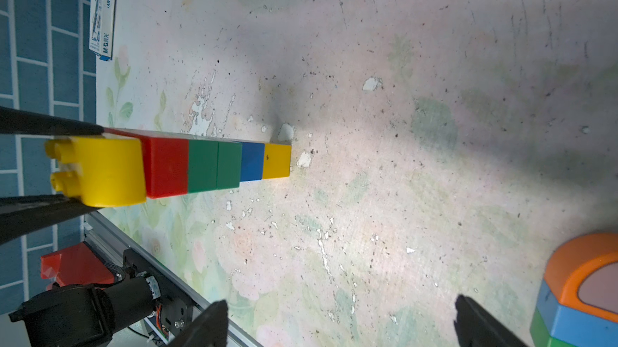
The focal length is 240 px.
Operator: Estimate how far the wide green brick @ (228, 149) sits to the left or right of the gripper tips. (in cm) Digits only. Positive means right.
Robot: -7.8
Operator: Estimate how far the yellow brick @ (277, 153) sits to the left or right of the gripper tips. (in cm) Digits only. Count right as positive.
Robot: -5.9
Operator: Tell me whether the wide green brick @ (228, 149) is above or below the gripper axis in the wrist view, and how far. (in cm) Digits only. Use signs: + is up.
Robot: 2.6
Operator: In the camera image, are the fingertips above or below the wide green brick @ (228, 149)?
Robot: below
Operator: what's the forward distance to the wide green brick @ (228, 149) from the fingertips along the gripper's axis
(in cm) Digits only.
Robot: 9.6
